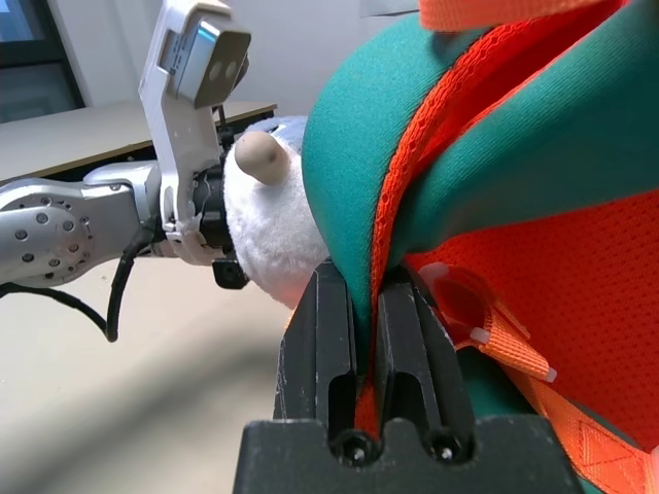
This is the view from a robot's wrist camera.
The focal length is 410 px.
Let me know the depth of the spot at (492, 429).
0.061 m

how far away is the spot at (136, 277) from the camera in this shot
0.467 m

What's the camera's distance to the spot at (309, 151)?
0.109 m

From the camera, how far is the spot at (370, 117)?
0.096 m

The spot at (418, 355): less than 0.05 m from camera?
no

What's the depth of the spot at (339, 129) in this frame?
0.101 m

